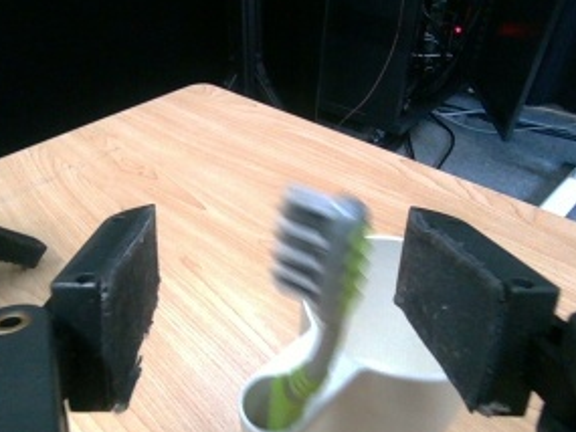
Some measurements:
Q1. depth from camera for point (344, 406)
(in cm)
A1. 17.6 cm

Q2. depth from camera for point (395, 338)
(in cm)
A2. 22.4 cm

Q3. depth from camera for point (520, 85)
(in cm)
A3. 143.0 cm

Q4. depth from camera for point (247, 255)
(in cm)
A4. 34.0 cm

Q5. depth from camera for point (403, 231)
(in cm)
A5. 37.1 cm

